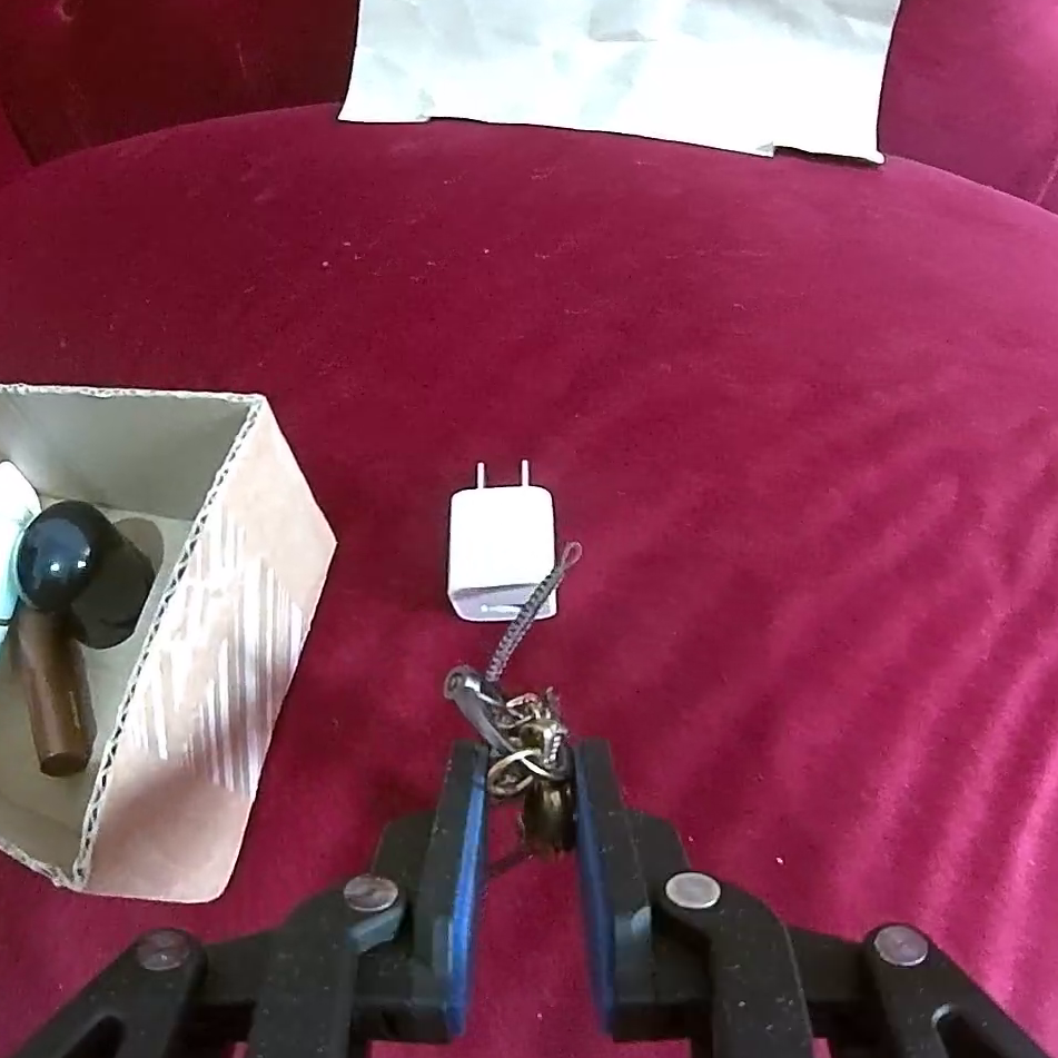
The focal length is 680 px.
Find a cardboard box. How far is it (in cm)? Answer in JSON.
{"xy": [186, 703], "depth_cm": 13.2}
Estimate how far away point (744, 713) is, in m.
0.172
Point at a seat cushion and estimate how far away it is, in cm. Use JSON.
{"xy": [965, 602], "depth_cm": 18.2}
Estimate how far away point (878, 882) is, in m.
0.148
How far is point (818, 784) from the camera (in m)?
0.162
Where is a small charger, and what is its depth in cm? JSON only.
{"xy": [501, 527], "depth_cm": 17.5}
